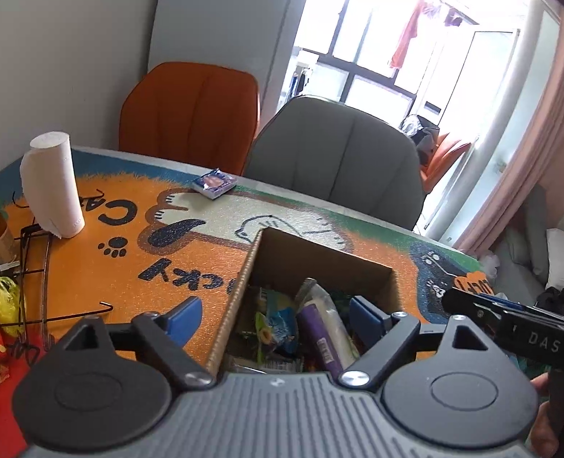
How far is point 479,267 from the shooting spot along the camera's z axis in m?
0.540

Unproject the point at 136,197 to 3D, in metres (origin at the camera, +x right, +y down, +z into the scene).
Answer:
(-0.246, -0.055, 0.408)

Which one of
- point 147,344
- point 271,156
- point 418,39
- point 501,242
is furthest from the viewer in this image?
point 418,39

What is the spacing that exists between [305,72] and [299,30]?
0.999 meters

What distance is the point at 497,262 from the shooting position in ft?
4.943

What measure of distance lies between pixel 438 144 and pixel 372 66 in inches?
57.41

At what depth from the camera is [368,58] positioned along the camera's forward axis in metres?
2.532

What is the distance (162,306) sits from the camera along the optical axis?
279 millimetres

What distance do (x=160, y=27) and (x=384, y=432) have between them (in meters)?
1.109

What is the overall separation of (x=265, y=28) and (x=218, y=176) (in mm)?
599

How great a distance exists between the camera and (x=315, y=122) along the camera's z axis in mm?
653

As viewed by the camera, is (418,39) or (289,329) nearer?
(289,329)

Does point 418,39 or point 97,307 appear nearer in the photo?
point 97,307

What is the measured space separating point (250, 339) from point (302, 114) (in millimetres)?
560

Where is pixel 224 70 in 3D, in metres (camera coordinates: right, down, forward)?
(-0.184, -0.520, 0.756)

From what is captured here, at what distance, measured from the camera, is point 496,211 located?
145.9 cm

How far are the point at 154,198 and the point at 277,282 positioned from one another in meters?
0.262

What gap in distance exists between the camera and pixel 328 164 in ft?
2.287

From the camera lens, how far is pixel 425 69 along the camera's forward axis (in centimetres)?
241.6

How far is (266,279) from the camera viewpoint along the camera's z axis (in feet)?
1.021

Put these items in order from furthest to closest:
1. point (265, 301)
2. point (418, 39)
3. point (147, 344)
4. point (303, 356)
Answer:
point (418, 39) > point (265, 301) > point (303, 356) > point (147, 344)

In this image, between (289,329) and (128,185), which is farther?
(128,185)

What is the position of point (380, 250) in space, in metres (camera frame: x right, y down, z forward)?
(0.182, 0.039, 0.475)
